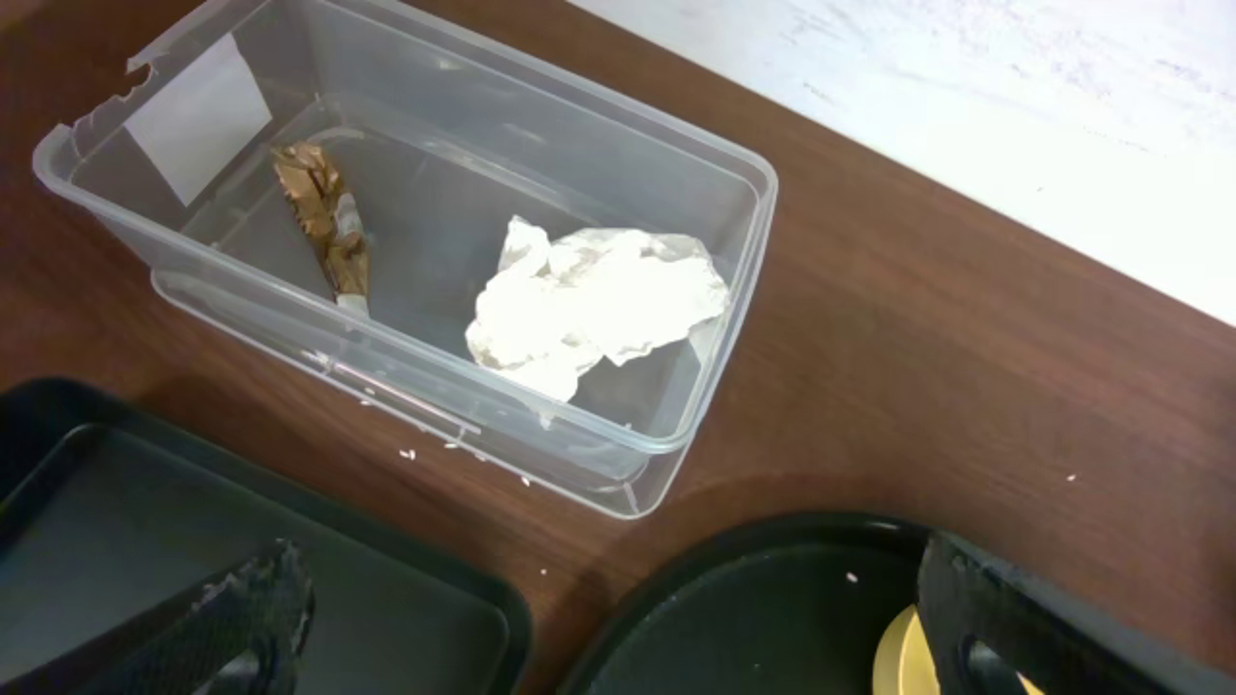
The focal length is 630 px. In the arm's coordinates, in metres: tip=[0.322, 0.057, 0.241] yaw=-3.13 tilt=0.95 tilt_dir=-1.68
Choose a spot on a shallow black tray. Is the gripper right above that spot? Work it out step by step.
Shallow black tray: pixel (136, 510)
Where the gripper would land: (532, 642)
Gap right in the image ≈ -0.199 m
Gap up in the image ≈ 0.055 m
Image right, in the arm's axes = (cos(yaw), sin(yaw)) = (cos(-3.13), sin(-3.13)) = (-1.000, -0.012)
Image up, in the arm's axes = (-sin(yaw), cos(yaw)) = (0.012, -1.000)
Move = gap right * image right + gap up * image up = -0.199 * (-1.000, -0.012) + 0.055 * (0.012, -1.000) = (0.200, -0.053) m
Goal = tip + move = (0.322, 0.057) + (0.200, -0.053) = (0.522, 0.004) m
Distance to move = sqrt(0.200^2 + (-0.053)^2) = 0.207 m
Lined up (within 0.02 m)? 0.207 >= 0.02, so no
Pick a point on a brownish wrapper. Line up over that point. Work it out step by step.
Brownish wrapper: pixel (315, 192)
Where the gripper would land: (532, 642)
Gap right in the image ≈ -0.153 m
Gap up in the image ≈ 0.249 m
Image right, in the arm's axes = (cos(yaw), sin(yaw)) = (cos(-3.13), sin(-3.13)) = (-1.000, -0.012)
Image up, in the arm's axes = (-sin(yaw), cos(yaw)) = (0.012, -1.000)
Move = gap right * image right + gap up * image up = -0.153 * (-1.000, -0.012) + 0.249 * (0.012, -1.000) = (0.156, -0.247) m
Goal = tip + move = (0.322, 0.057) + (0.156, -0.247) = (0.478, -0.190) m
Distance to move = sqrt(0.156^2 + (-0.247)^2) = 0.292 m
Lined up to begin with (within 0.02 m)? 0.292 >= 0.02, so no
